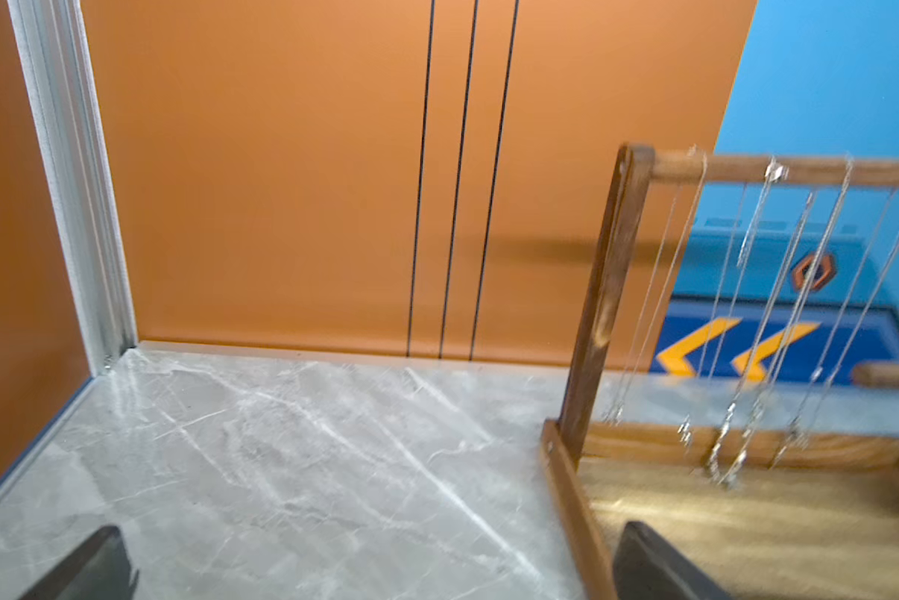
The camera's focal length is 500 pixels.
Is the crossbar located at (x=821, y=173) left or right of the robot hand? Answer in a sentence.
To reach the crossbar located at (x=821, y=173), the hand has to go right.
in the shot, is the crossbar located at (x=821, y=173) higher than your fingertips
Yes.
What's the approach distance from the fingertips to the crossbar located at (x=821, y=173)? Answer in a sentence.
The remaining forward travel before the fingers are even with the crossbar located at (x=821, y=173) is 23.8 centimetres.
